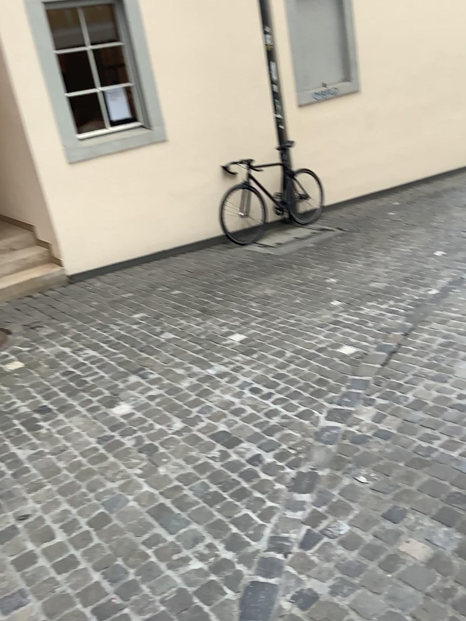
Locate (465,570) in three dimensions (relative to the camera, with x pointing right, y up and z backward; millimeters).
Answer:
(746, -833, -1985)

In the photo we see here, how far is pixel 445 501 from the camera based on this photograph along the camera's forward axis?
2324 millimetres

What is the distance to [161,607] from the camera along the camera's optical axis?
2.06m

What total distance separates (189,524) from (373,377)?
1.42 m

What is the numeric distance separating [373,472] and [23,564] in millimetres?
1417

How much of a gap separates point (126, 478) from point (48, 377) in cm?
140

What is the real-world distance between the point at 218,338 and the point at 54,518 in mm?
1901

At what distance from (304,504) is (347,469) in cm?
28

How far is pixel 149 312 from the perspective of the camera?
16.1ft

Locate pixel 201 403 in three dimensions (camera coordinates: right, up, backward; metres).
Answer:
(-0.17, -0.51, -3.38)

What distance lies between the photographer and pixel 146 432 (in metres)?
3.15

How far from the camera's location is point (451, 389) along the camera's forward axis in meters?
3.14

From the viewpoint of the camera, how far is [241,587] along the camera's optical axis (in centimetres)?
210

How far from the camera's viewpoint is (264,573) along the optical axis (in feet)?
7.05

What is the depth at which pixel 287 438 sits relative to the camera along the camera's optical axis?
2.94 m

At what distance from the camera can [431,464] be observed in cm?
256

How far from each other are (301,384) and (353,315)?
108 cm

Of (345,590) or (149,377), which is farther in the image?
(149,377)

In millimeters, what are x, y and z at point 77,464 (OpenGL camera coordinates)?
(-734, -727, -2948)
